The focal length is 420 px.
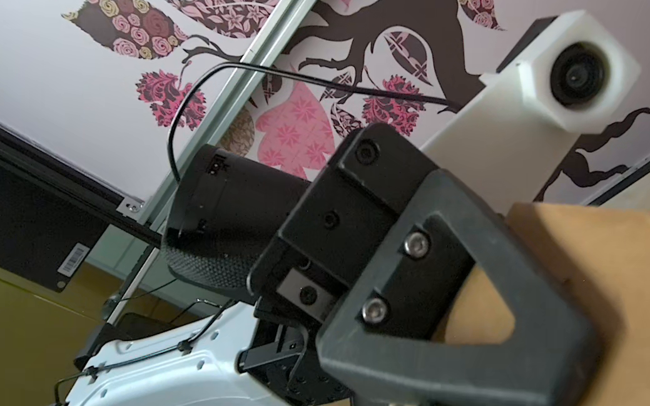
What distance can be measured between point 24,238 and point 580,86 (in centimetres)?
86.1

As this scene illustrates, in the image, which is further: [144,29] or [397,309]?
[144,29]

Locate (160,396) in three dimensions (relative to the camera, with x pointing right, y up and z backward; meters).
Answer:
(-0.106, -0.121, -0.315)

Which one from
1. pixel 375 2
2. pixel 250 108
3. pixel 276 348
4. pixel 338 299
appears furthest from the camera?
pixel 250 108

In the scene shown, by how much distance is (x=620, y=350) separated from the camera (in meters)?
0.056

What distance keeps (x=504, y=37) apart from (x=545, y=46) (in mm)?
398

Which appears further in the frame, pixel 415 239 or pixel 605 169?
pixel 605 169

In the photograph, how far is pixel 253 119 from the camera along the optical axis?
23.49 inches

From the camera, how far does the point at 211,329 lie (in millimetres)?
311

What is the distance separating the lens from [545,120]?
0.132 m

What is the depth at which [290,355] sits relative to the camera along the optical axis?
24.1cm

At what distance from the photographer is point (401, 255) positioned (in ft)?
0.387

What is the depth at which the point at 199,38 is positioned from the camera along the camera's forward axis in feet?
1.780

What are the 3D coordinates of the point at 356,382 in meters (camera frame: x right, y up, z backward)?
(0.009, -0.044, -0.114)

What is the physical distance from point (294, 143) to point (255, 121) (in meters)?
0.057

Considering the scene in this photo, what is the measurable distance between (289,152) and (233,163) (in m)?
0.414

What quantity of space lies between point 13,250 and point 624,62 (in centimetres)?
87.9

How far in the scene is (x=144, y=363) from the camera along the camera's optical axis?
33.2cm

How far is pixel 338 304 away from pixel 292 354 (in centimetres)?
11.4

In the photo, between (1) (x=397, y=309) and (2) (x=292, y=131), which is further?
(2) (x=292, y=131)

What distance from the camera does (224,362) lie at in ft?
0.923

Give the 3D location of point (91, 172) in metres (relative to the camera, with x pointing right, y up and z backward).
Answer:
(-0.331, 0.043, -0.699)

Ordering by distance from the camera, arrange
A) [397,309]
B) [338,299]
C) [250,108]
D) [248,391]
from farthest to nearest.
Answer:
1. [250,108]
2. [248,391]
3. [338,299]
4. [397,309]
